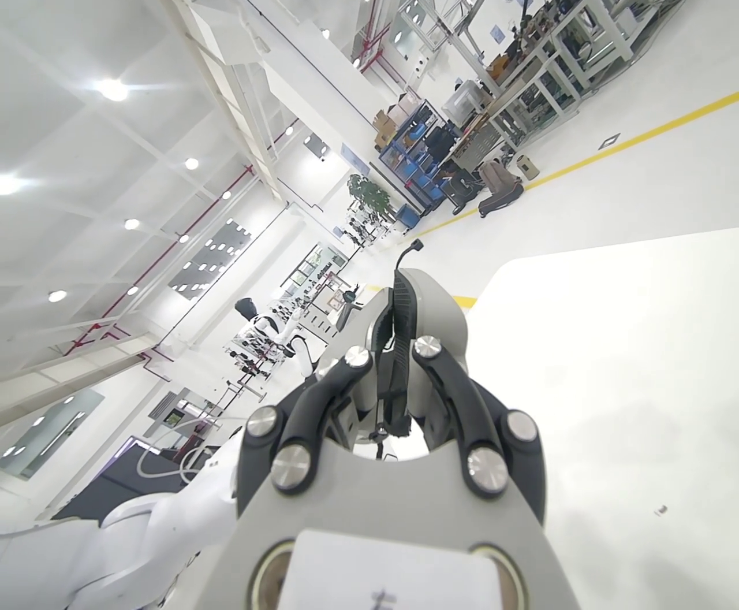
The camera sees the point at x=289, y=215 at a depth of 6.4 m.
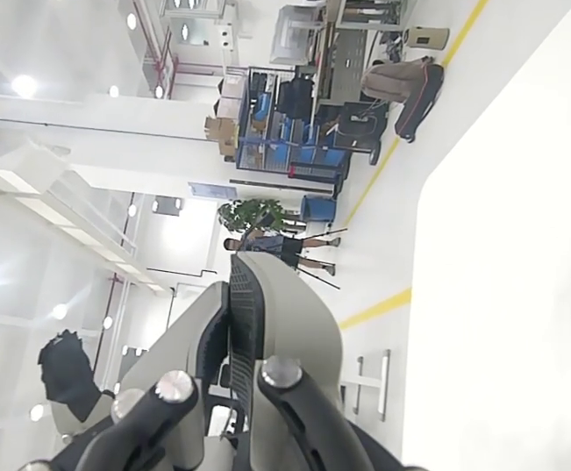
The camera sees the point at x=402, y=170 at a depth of 3.2 m.
